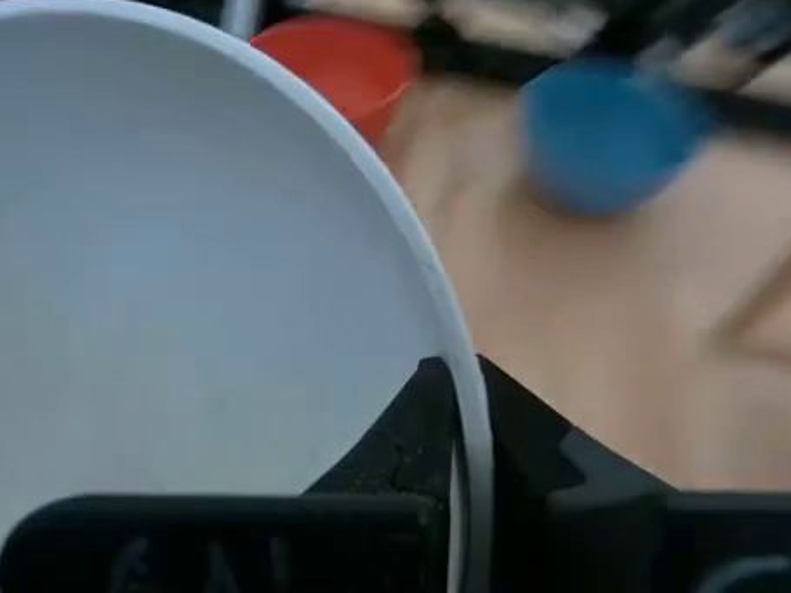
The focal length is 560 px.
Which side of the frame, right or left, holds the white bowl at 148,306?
left
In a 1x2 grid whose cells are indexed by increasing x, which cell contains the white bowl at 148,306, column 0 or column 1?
column 0
